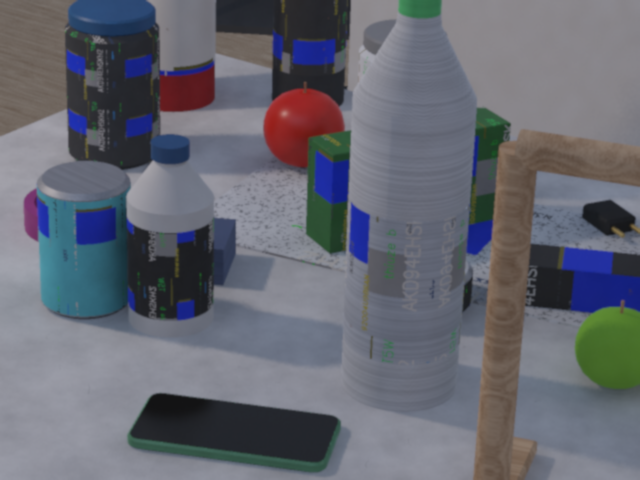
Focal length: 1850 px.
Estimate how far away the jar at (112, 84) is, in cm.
173.1
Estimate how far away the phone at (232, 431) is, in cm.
134.1
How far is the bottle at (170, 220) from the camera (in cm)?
146.7
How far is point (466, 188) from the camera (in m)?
1.318
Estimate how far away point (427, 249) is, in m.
1.314
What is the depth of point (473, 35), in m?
2.221
